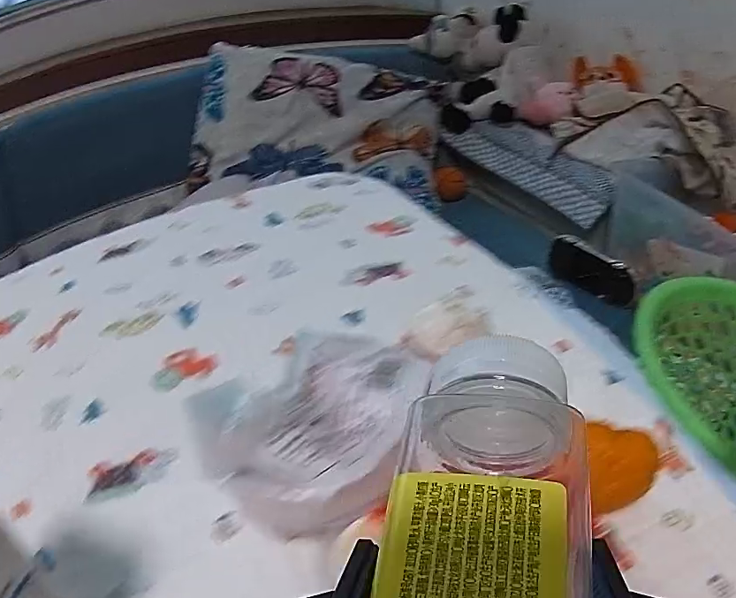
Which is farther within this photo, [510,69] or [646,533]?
[510,69]

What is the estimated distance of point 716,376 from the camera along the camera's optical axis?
479 millimetres

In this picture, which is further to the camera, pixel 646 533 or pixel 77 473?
pixel 77 473

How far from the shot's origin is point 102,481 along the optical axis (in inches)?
10.79

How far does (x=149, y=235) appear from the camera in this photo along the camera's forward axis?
0.525 meters

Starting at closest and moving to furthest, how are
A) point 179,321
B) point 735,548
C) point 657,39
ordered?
1. point 735,548
2. point 179,321
3. point 657,39

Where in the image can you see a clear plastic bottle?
(479,594)

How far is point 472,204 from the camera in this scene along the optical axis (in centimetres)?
131.9

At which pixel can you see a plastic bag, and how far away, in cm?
[311, 426], 22.9 cm

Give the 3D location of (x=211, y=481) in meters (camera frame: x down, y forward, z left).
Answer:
(0.094, 0.274, 0.087)

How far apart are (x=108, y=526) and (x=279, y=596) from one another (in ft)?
0.347

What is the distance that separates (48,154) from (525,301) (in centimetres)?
112.5

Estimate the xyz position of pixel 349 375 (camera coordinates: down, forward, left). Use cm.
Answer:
(3.8, 26.8, 0.9)

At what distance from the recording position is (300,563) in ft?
0.764

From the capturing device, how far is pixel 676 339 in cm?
46.0

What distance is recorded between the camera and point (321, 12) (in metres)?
1.629

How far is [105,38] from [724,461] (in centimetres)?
197.4

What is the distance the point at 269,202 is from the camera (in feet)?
1.886

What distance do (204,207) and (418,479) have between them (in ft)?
1.725

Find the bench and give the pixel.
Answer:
(88, 172)
